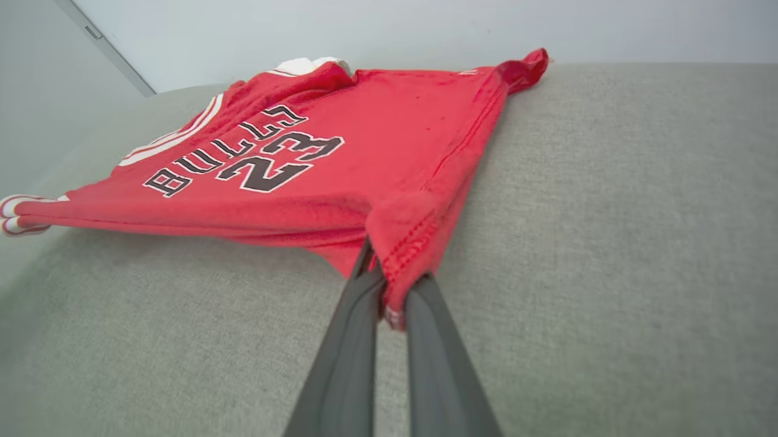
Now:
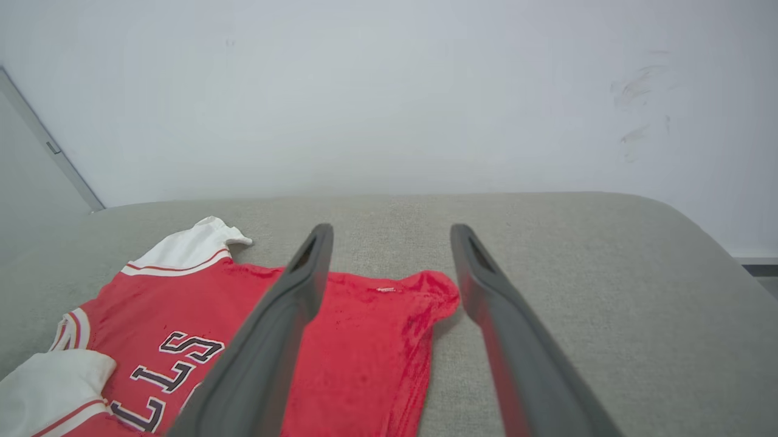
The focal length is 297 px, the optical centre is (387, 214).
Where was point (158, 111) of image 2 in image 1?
out of view
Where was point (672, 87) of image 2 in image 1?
out of view
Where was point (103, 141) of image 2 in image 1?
[133, 18]
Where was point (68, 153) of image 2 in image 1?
[108, 38]
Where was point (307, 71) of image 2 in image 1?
out of view
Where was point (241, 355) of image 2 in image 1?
on the gripper
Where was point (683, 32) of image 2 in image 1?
out of view
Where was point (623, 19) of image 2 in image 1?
out of view
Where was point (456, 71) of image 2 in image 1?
out of view
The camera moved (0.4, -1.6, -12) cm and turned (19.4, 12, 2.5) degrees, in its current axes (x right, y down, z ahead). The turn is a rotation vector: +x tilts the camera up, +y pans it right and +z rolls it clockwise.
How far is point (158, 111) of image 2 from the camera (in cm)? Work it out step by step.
Same point in image 1: out of view, so can't triangulate
Depth: about 67.6 cm
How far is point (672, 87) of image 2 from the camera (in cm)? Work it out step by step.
Same point in image 1: out of view, so can't triangulate
Depth: about 48.4 cm
